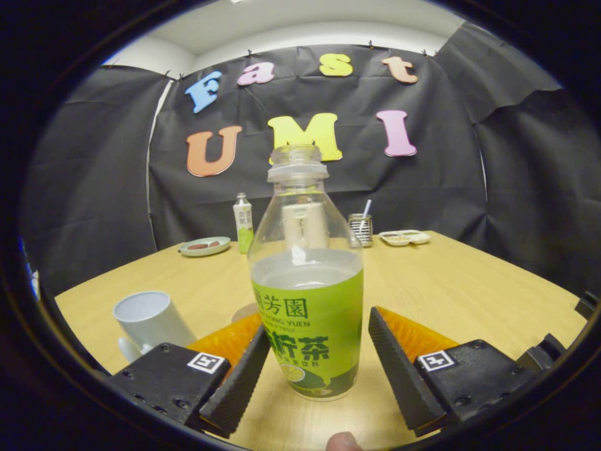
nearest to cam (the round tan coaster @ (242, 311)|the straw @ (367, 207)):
the round tan coaster
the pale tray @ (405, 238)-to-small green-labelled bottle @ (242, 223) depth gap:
9.2 cm
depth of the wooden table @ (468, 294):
20.5 cm
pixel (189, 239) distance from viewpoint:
94.4 cm
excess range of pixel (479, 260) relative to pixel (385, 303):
4.6 cm
